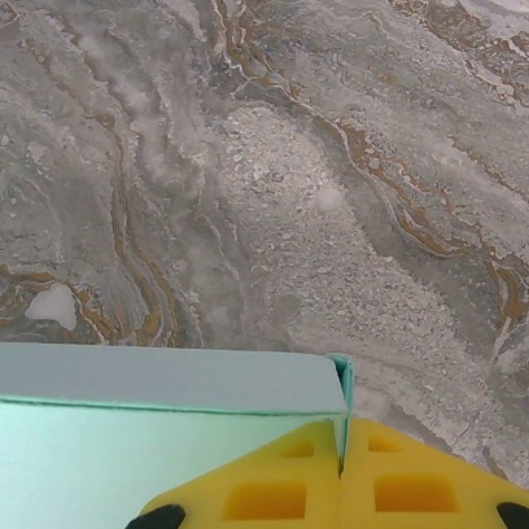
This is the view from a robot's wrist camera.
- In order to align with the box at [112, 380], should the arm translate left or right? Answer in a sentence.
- In this image, the box at [112, 380] sits on the gripper's left.
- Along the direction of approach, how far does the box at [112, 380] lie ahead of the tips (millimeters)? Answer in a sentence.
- To be level with the box at [112, 380], the gripper must still advance 9 mm.
